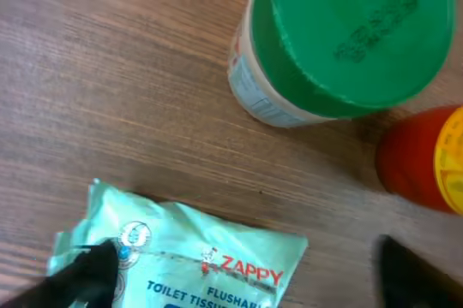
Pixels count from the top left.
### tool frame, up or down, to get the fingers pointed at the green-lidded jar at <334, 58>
Up.

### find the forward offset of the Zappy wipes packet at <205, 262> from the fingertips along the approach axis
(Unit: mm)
~27 millimetres.

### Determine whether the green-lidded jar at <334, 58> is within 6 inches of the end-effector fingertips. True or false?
True.

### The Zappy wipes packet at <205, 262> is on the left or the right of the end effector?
Left.

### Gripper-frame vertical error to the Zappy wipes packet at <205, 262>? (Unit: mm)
Down 34 millimetres.

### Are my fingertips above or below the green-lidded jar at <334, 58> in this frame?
Below.

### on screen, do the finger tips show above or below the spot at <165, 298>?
Above.

